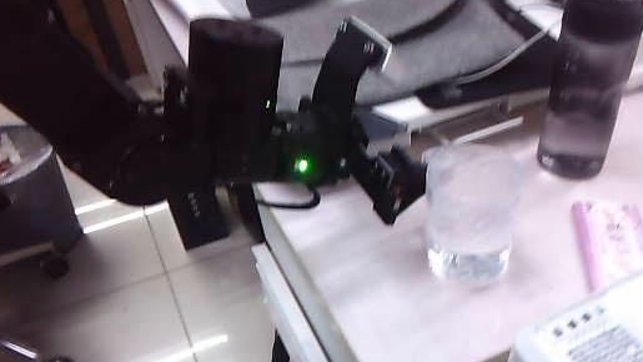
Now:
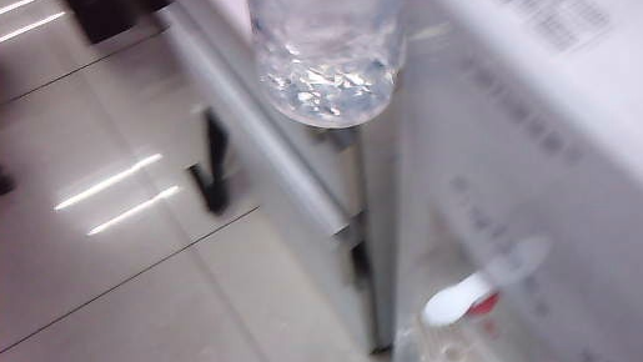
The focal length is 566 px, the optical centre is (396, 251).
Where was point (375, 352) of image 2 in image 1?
out of view
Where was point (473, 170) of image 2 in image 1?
out of view
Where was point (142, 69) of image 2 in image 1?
[227, 277]
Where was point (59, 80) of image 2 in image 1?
[149, 280]
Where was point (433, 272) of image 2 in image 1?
out of view
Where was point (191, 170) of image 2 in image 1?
out of view
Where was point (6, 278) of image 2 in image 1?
out of view
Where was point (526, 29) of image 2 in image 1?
out of view
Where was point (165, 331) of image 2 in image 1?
out of view
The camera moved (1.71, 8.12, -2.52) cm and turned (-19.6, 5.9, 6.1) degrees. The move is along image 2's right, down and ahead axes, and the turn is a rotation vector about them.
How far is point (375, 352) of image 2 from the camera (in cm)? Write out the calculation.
In image 1: out of view, so can't triangulate
Depth by eye ≈ 113.2 cm
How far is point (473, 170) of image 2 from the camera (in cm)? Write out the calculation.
In image 1: out of view, so can't triangulate
Depth by eye ≈ 27.5 cm
